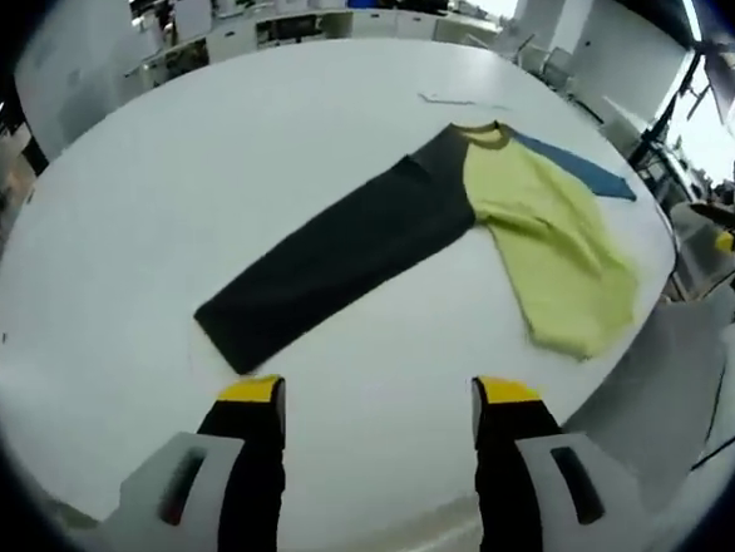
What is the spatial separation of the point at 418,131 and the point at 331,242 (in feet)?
0.870

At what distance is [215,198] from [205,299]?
14.3cm

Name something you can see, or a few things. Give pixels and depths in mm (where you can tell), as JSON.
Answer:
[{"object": "white worktop", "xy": [152, 186]}, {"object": "dark grey sleeve", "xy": [329, 261], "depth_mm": 264}]

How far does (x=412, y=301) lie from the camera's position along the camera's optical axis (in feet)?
0.838

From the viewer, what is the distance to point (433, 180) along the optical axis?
32.9 centimetres

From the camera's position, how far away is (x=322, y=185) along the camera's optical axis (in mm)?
317

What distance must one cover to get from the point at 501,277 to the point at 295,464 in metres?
0.282

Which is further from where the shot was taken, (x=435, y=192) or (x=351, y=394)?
(x=435, y=192)

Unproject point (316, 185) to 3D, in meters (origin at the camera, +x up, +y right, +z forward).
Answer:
(0.114, -0.065, 0.317)

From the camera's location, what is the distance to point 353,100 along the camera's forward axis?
1.405 ft

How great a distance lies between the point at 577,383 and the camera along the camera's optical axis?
218mm

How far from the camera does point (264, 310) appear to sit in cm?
23.6

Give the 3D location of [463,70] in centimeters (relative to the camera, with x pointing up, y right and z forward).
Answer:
(62.9, 29.0, 59.8)

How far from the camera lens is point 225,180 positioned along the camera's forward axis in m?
0.317

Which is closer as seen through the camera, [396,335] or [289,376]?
[289,376]

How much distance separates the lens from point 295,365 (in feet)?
0.723

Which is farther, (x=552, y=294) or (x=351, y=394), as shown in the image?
(x=552, y=294)

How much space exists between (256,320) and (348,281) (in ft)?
0.314
